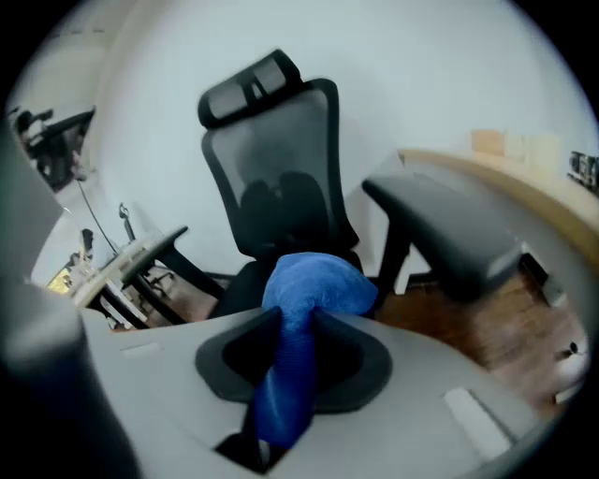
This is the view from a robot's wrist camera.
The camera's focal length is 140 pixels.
(1) Compute the depth of the blue cloth in camera coordinates.
Solution: ~3.9 inches
